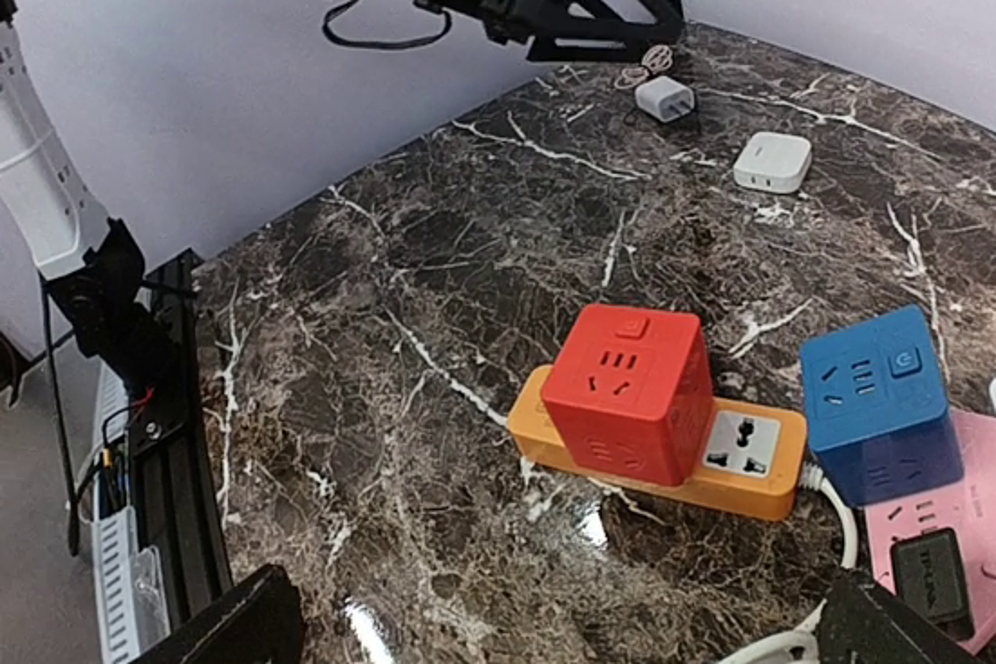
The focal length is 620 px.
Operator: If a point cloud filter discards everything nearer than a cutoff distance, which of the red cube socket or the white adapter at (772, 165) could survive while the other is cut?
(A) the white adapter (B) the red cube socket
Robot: (A)
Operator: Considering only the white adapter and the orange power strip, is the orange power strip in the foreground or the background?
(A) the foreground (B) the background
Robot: (A)
